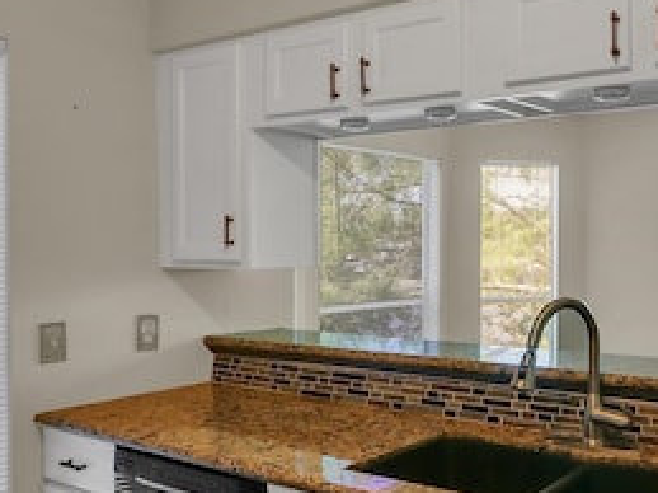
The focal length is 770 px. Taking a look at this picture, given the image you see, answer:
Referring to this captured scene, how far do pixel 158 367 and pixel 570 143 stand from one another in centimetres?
350

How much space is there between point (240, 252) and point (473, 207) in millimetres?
2397

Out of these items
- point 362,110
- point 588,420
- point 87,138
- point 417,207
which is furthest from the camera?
point 417,207

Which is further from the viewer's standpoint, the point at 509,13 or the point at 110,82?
the point at 110,82

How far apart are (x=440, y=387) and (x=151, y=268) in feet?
4.00

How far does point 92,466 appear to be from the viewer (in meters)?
2.46

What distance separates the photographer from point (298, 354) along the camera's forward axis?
9.02ft

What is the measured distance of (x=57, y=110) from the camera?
275 cm

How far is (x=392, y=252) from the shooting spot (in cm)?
450

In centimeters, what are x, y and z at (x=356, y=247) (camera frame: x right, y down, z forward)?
(18, 1, 424)

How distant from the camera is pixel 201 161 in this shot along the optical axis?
286 centimetres

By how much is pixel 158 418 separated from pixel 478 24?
60.7 inches

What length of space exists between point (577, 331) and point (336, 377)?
2.55 meters

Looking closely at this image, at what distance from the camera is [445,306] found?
15.8 feet

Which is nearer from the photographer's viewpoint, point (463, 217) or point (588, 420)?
point (588, 420)

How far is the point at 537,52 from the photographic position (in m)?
1.95

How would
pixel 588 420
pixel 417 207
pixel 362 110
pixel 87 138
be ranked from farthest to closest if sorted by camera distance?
pixel 417 207
pixel 87 138
pixel 362 110
pixel 588 420

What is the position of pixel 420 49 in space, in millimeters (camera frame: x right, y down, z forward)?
(275, -568, 2217)

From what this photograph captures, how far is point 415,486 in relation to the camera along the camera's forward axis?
1.69 metres

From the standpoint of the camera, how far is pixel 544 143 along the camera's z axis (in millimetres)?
5155

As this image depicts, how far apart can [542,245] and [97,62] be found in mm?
3322

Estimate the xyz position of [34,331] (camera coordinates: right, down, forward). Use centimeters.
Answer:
(-91, 27, 267)
